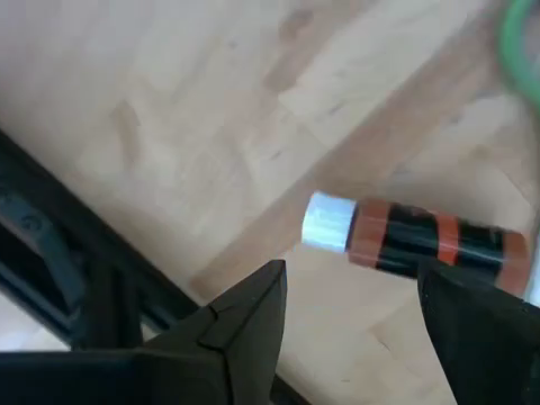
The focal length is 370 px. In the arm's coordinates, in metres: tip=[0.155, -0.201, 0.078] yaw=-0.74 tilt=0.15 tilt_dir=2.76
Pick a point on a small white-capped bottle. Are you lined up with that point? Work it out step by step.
Small white-capped bottle: pixel (415, 235)
Spot straight below the gripper: (361, 173)
Error right in the picture ≈ 0.027 m
Error up in the picture ≈ -0.017 m
Picture right, in the arm's axes = (cos(yaw), sin(yaw)) = (cos(-0.74), sin(-0.74)) = (0.738, -0.674)
Picture up, in the arm's axes = (-sin(yaw), cos(yaw)) = (0.674, 0.738)
Move = error right × picture right + error up × picture up = 0.027 × (0.738, -0.674) + (-0.017) × (0.674, 0.738) = (0.008, -0.031) m
Target = tip + move = (0.155, -0.201) + (0.008, -0.031) = (0.163, -0.232) m
Distance to move = √(0.008² + (-0.031)²) = 0.032 m
Lined up (within 0.02 m)? 0.032 ≥ 0.02, so no
